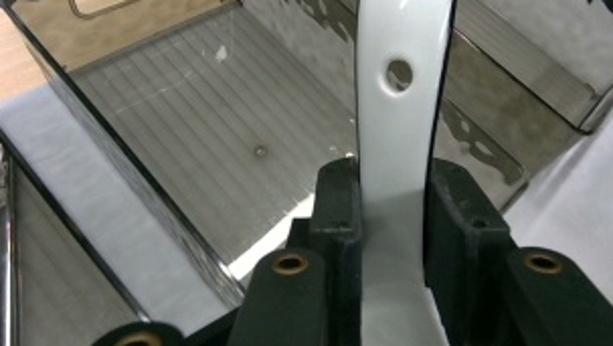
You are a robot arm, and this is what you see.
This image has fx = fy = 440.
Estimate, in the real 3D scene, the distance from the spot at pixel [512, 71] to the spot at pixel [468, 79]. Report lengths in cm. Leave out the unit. 11.3
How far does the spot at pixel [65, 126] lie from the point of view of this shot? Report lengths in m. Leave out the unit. 0.288
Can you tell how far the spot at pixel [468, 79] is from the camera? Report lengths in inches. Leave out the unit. 11.1
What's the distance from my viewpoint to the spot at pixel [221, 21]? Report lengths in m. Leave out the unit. 0.346
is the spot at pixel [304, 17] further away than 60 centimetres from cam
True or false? False.
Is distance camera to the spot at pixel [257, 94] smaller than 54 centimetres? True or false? True.
